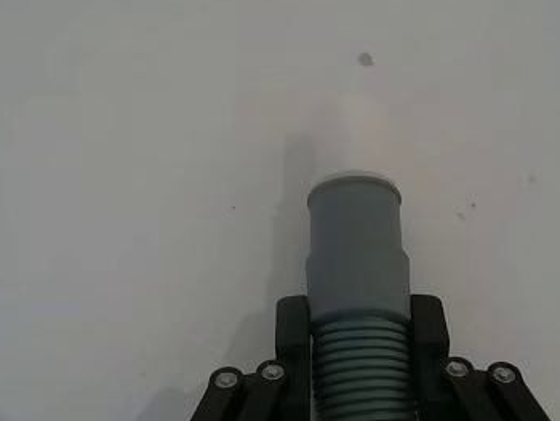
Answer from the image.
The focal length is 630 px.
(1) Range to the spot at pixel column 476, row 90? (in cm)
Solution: 20.2 cm
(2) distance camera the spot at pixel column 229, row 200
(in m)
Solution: 0.195 m
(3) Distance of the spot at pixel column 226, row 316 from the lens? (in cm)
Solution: 17.7 cm
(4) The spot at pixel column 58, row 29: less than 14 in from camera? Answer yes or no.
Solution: yes
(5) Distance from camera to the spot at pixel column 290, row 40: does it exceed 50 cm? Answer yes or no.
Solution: no
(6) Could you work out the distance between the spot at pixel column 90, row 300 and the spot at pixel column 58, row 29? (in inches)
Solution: 4.2 in
